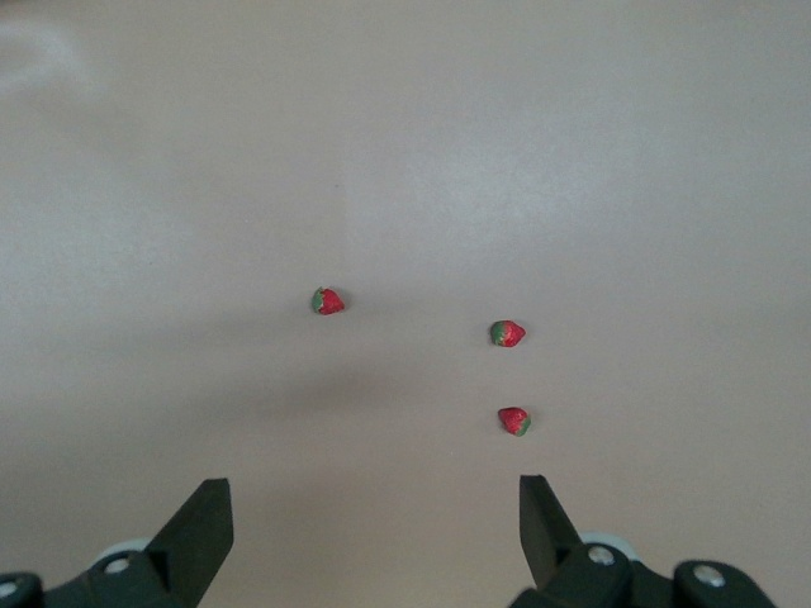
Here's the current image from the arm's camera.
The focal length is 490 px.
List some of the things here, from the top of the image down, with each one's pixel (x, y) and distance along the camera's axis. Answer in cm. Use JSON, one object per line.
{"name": "red strawberry", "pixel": [325, 302], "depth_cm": 58.2}
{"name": "red strawberry", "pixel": [503, 333], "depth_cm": 58.4}
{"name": "red strawberry", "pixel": [516, 421], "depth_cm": 59.8}

